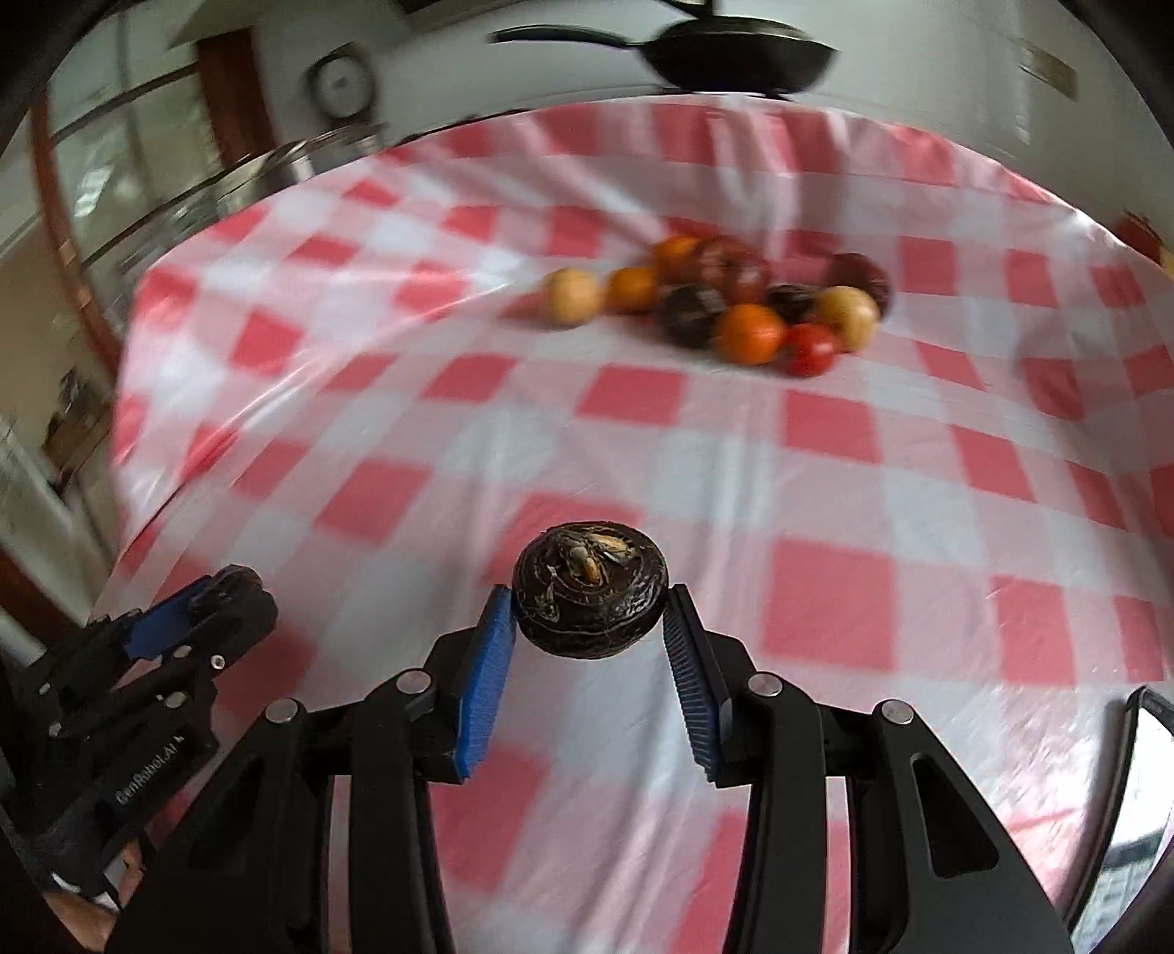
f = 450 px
the dark brown round fruit at x=588, y=584 width estimate: 4.0cm
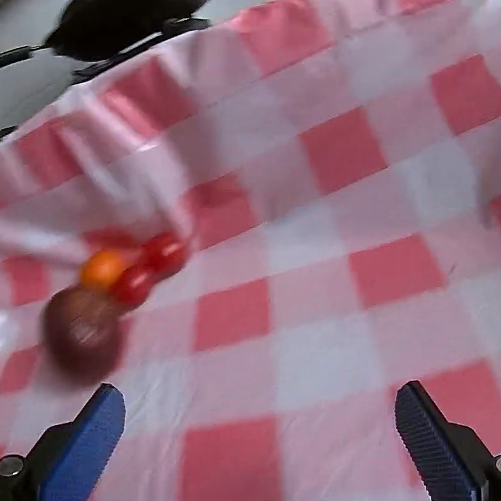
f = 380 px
the tomato at x=165, y=252 width estimate: 3.5cm
